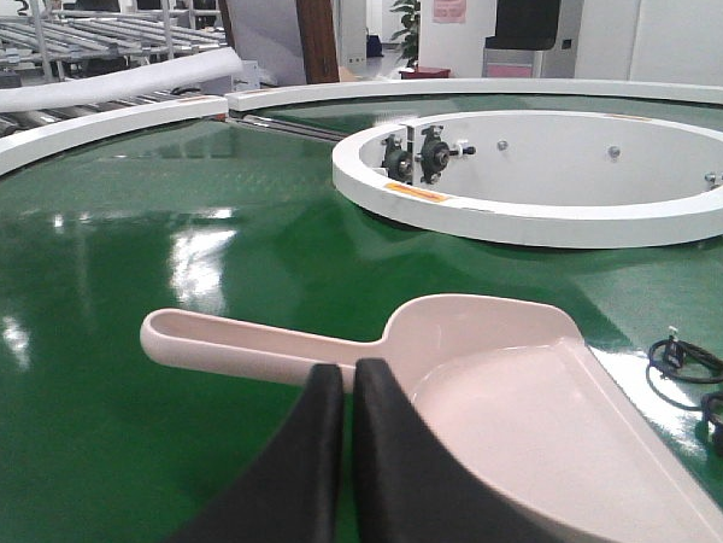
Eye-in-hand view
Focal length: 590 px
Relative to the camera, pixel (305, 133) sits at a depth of one hundred sixteen centimetres.
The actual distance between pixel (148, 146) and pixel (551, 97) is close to one hundred three centimetres.
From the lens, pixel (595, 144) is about one hundred eight centimetres away.
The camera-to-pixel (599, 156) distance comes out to one hundred eight centimetres.
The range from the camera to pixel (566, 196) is one hundred twelve centimetres.
